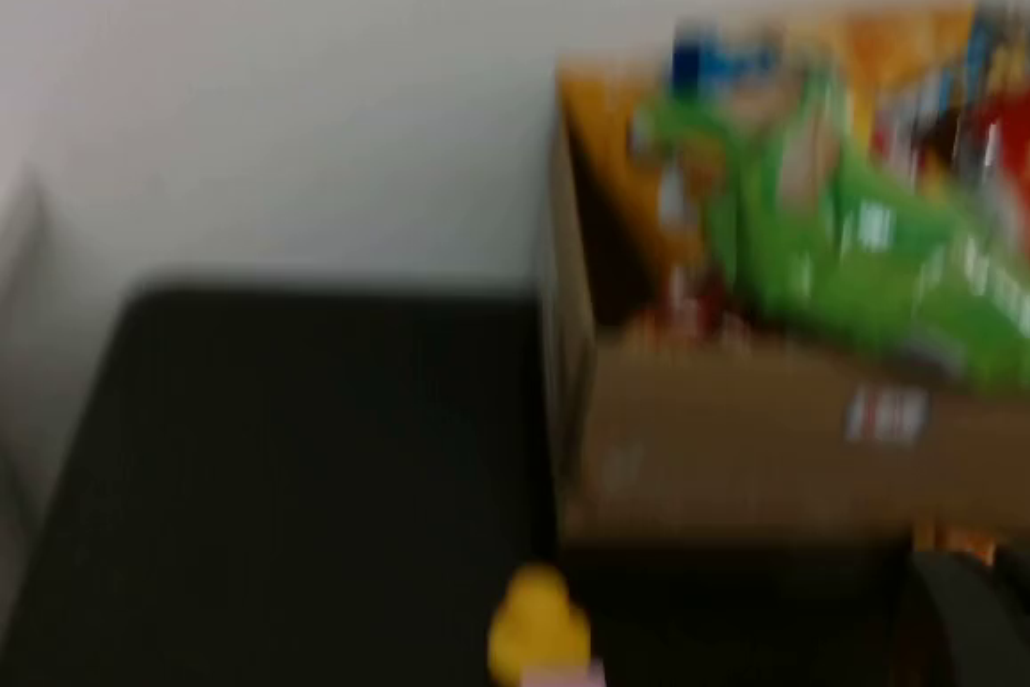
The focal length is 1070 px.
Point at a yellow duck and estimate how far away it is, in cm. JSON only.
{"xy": [539, 632], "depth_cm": 48.1}
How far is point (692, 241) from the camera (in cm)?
49.9
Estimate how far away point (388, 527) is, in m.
0.547
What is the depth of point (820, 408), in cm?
48.8
